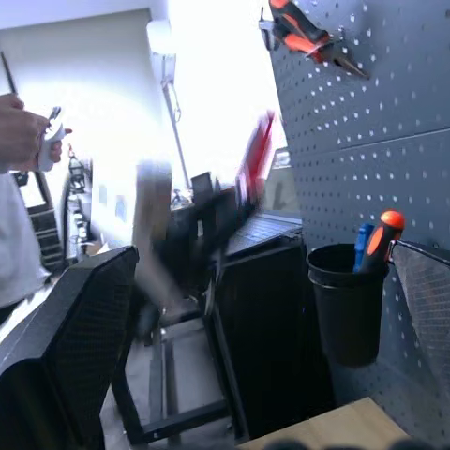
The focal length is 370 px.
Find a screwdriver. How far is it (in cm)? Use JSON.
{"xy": [391, 225], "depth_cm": 33.3}
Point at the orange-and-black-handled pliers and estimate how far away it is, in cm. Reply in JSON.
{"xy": [293, 30], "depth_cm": 40.7}
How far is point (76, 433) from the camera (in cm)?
6.7
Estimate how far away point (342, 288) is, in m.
0.361
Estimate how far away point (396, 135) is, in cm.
35.2
